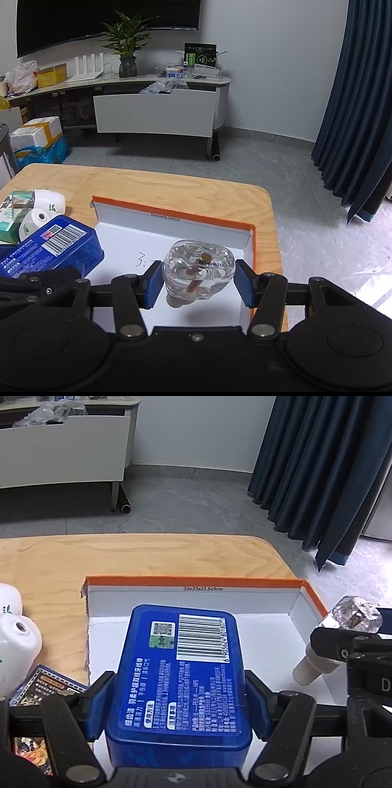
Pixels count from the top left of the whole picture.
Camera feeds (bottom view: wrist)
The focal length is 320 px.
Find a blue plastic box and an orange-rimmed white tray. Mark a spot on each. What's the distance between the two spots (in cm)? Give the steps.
Blue plastic box: at (180, 675), depth ≈ 13.3 cm
Orange-rimmed white tray: at (196, 582), depth ≈ 29.8 cm
Difference across the image ≈ 5.3 cm
Depth difference = 29.8 - 13.3 = 16.5 cm
Total distance = sqrt(difference across the image^2 + depth difference^2) = sqrt(5.3^2 + 16.5^2) = 17.3 cm
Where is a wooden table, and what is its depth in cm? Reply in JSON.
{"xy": [8, 566], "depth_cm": 33.8}
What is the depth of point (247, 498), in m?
1.55
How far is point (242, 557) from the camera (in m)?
0.43
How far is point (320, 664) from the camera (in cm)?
19.5
